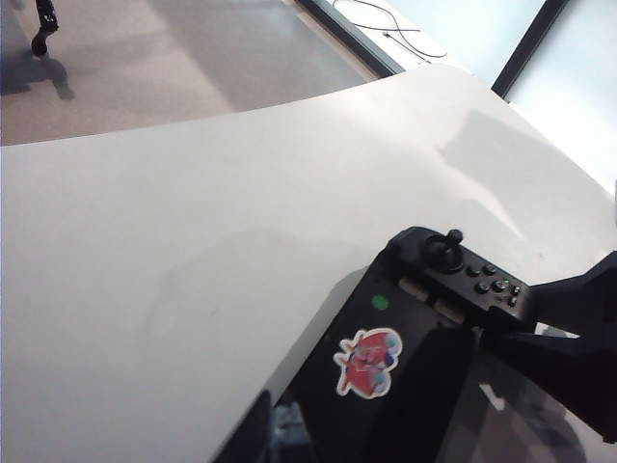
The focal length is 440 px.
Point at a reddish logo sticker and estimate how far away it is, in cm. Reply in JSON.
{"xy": [369, 356], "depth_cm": 25.3}
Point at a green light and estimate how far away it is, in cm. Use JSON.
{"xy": [380, 301], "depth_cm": 27.7}
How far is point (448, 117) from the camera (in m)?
0.48
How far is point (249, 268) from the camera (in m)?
0.30
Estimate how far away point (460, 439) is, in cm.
26.1
